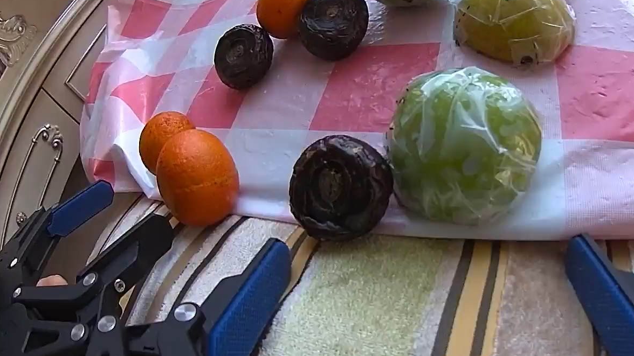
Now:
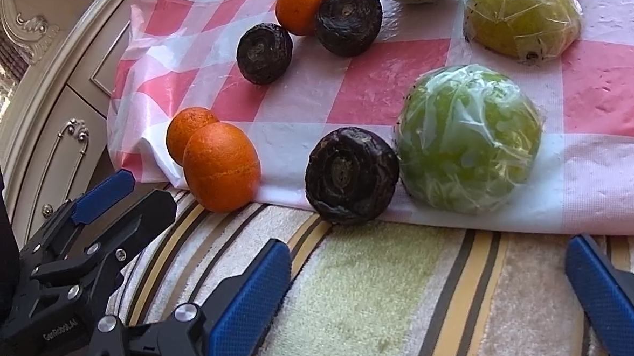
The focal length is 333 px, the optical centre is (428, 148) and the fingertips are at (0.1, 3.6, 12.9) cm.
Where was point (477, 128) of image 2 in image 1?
[480, 132]
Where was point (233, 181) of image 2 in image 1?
[210, 193]
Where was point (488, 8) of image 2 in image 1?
[482, 11]
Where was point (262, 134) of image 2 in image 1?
[240, 142]
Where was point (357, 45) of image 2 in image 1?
[343, 48]
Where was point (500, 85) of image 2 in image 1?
[501, 88]
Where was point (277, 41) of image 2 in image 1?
[257, 43]
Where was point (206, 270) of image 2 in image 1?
[183, 288]
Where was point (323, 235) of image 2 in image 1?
[311, 251]
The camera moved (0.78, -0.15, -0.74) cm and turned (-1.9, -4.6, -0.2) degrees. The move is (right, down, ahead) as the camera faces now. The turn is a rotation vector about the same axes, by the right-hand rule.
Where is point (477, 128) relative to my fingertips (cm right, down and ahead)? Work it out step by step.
Same point in image 1: (480, 132)
Lens distortion: small
Corrected for the turn = (480, 132) rotated by (1.9, 4.6, 0.2) degrees = (508, 121)
Disparity in x = 508 − 477 = 31 px
Pixels from centre = 508 − 428 = 80 px
Depth = (focal length × move right − pixels from centre × move ahead) / disparity = (333 × 0.78 − 80 × (-0.74)) / 31 = (259.74 − (-59.2)) / 31 = 318.94 / 31 = 10.3 cm
Right of the camera = (x − centre x) × depth / focal length = (477 − 428) × 10.3 / 333 = 1.5 cm
Down from the camera = (y − centre y) × depth / focal length = (128 − 148) × 10.3 / 333 = -0.6 cm
From the fingertips = (right, down, depth) − fingertips = (1.5, -0.6, 10.3) − (0.1, 3.6, 12.9) = (1.4, -4.2, -2.6) cm
Is that point where the fingertips would close? no
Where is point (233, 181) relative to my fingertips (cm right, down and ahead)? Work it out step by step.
Same point in image 1: (210, 193)
Lens distortion: too large to triangulate
Depth by eye ≈ 13.4 cm
Right of the camera ≈ -9.0 cm
Down from the camera ≈ 1.5 cm
From the fingertips = (right, down, depth) − fingertips = (-9.0, 1.5, 13.4) − (0.1, 3.6, 12.9) = (-9.1, -2.1, 0.5) cm
Is that point where the fingertips would close? no
